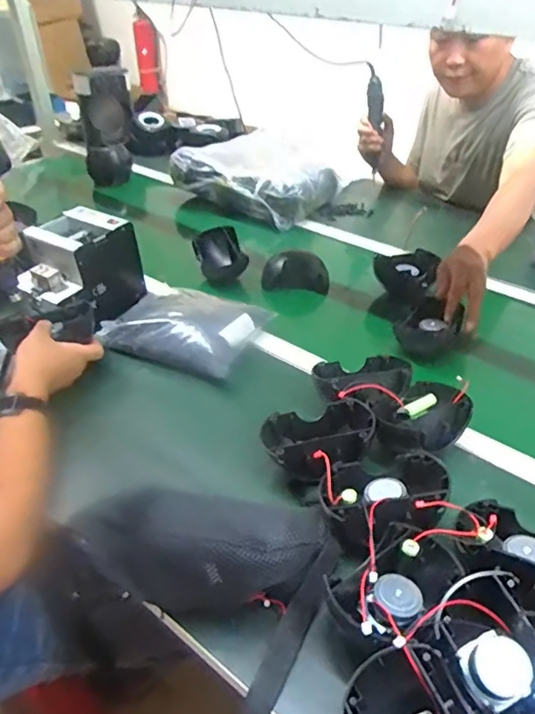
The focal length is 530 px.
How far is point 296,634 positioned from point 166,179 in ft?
4.41

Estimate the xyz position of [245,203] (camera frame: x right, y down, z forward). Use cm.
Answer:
(-5.4, -38.1, 136.2)

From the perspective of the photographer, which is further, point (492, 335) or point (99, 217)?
point (492, 335)

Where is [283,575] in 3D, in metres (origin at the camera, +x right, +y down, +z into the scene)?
(0.015, 0.199, 0.470)

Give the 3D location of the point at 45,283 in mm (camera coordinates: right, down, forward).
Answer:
(-357, -117, 883)

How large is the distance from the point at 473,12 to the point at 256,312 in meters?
0.53

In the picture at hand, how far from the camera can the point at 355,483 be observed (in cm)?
57.5

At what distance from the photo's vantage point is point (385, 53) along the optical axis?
1.32 meters

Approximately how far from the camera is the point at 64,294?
883mm

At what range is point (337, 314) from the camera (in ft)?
3.35

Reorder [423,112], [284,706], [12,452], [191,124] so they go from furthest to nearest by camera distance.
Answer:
[191,124], [423,112], [12,452], [284,706]

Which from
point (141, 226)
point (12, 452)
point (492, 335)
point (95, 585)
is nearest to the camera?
point (12, 452)

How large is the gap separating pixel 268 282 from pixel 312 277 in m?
0.09

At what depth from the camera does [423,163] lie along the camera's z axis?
1525mm

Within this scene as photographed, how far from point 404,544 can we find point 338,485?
105 millimetres

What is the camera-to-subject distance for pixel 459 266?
85.1 cm

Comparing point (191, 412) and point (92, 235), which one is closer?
point (191, 412)

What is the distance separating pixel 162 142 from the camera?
1.81 metres

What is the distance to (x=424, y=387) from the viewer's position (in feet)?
2.25

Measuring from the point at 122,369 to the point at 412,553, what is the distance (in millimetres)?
525

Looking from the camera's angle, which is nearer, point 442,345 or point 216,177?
point 442,345

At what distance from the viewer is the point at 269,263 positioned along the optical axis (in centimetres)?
105.5

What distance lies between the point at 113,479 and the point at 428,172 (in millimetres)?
1240
